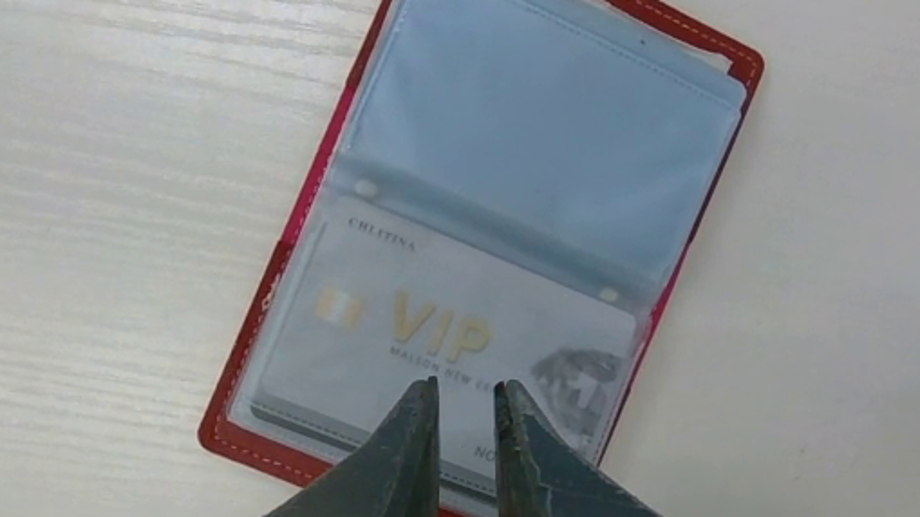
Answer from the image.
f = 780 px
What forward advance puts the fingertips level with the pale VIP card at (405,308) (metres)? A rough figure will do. About 0.05m.
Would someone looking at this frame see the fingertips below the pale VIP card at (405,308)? Yes.
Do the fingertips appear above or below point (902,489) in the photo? Above.
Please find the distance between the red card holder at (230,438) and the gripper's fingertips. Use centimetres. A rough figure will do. About 8cm.
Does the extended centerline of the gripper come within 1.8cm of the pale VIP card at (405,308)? No.
